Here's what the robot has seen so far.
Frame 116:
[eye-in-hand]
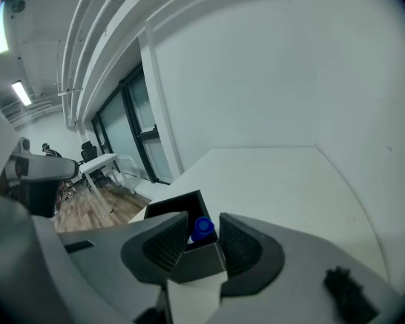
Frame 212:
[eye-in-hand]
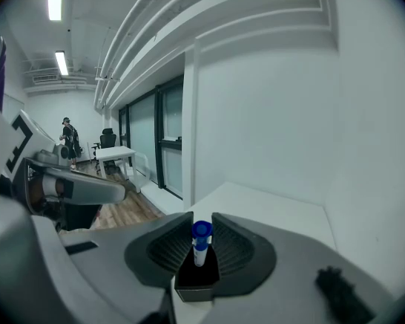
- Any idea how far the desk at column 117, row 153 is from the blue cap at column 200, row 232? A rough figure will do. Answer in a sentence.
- It's about 76 in.
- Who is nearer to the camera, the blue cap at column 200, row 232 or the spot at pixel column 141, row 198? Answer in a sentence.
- The nearer one is the blue cap at column 200, row 232.
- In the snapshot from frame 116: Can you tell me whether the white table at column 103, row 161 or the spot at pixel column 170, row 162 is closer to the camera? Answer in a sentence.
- The spot at pixel column 170, row 162 is closer to the camera.
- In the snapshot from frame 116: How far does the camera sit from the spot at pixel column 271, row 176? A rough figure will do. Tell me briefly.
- Approximately 13 in.
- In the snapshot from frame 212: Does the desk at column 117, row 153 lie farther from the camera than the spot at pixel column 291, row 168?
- Yes
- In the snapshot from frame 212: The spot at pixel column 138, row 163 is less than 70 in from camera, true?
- No
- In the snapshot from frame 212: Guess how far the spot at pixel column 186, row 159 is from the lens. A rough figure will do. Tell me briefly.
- 37 in from the camera.
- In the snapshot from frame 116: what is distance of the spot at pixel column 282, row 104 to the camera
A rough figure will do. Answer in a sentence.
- The depth is 17 in.
